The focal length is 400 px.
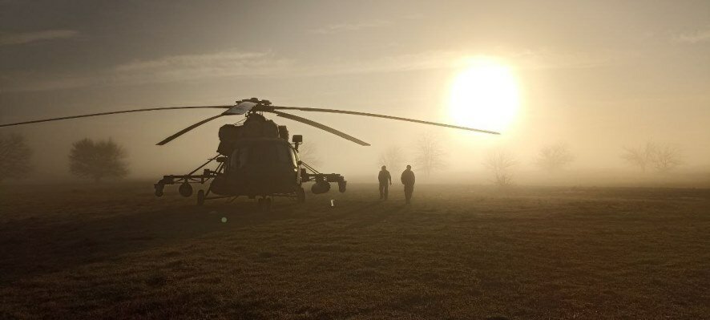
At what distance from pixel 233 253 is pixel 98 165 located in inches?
3074

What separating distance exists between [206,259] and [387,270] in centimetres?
417

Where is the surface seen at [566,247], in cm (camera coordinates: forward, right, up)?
(1037, 546, -226)

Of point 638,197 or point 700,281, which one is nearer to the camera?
point 700,281

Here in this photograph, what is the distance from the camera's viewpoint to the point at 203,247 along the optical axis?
10477 millimetres

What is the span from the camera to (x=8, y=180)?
7069 cm

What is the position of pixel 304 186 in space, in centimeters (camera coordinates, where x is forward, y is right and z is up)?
(6003, -750, -396)

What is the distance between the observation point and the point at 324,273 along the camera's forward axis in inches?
306

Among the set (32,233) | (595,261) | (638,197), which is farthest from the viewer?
(638,197)

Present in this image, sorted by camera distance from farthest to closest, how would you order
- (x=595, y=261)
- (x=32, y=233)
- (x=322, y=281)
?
(x=32, y=233)
(x=595, y=261)
(x=322, y=281)

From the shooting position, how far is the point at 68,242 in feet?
37.8

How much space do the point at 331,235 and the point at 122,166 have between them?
78.3 meters

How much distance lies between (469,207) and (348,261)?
1364cm

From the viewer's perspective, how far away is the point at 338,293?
651 cm

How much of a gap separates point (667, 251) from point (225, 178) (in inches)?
552

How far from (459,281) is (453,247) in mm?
3083

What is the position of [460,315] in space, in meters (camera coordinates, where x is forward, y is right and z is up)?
(5.65, 1.49, -2.19)

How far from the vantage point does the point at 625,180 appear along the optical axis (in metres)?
75.9

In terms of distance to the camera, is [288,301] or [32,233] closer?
[288,301]

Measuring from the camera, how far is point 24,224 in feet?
51.0

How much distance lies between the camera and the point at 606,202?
2302 centimetres

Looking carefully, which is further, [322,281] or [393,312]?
[322,281]

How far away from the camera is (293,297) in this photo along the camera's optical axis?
6328mm
